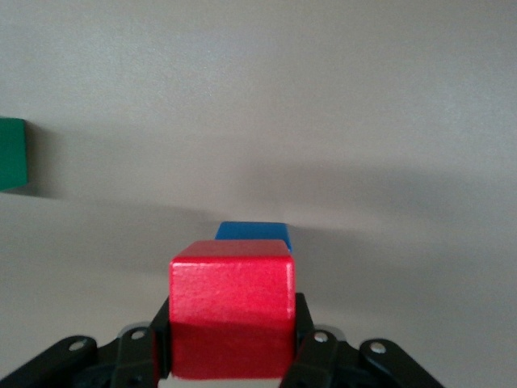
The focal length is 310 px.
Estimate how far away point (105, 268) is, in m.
0.240
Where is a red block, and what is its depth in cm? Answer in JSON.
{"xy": [232, 298], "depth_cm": 12.5}
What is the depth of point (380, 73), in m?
0.204
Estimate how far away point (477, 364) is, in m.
0.249
